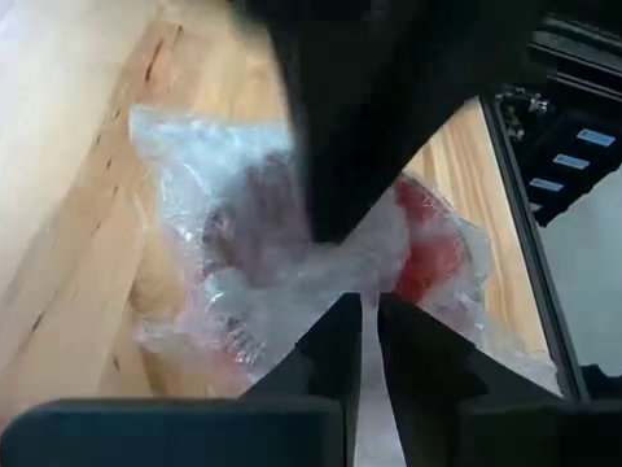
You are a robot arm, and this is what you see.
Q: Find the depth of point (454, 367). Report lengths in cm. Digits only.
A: 6.5
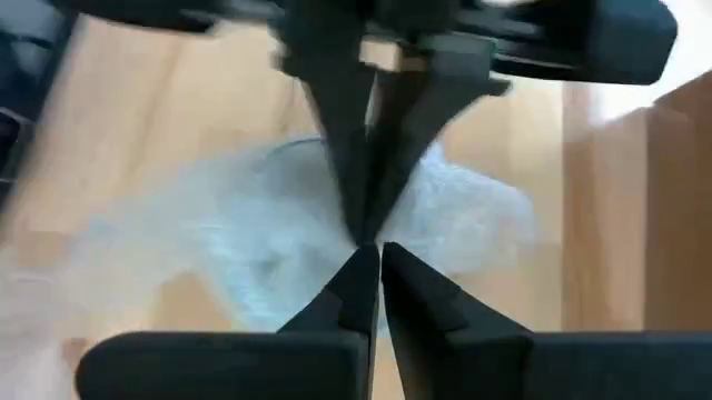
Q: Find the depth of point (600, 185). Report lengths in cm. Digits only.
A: 25.6
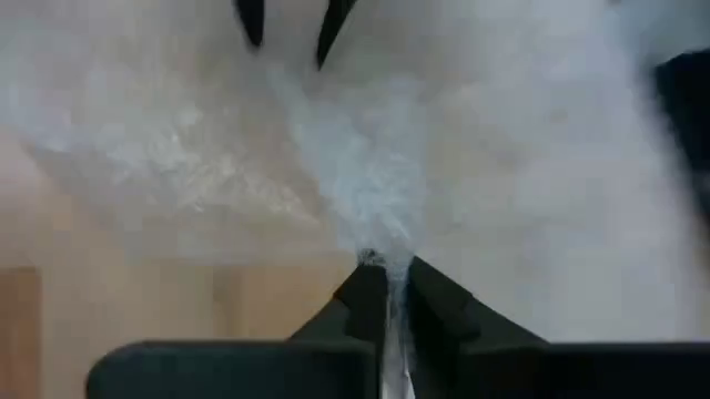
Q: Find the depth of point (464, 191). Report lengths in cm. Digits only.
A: 25.1
